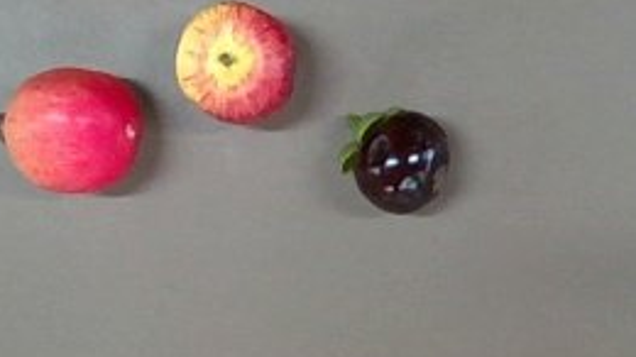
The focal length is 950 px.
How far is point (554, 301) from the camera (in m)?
0.611
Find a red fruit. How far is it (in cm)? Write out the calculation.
Position in the image: (69, 128)
Endpoints: (69, 69), (69, 191)
Size in pixels = 191 - 69 = 122 px
Actual size ≈ 7.1 cm
Depth = focal length × actual size / size in pixels = 950 × 7.1 / 122 = 55.3 cm
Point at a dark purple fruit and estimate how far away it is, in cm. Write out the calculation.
Position in the image: (395, 157)
Endpoints: (343, 152), (447, 168)
Size in pixels = √((447 - 343)² + (168 - 152)²) = 105 px
Actual size ≈ 6.3 cm
Depth = focal length × actual size / size in pixels = 950 × 6.3 / 105 = 57.0 cm
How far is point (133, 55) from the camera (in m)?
0.600
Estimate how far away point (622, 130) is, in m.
0.592
